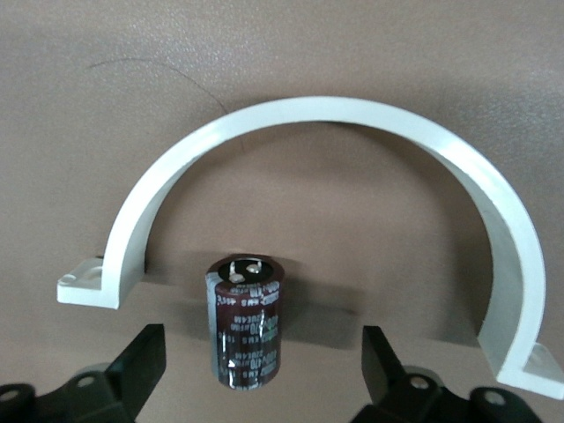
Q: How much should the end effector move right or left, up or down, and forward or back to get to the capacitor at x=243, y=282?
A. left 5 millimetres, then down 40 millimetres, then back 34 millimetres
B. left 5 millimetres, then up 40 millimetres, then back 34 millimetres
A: B
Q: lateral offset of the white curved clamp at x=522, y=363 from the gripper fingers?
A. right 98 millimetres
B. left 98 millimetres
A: A
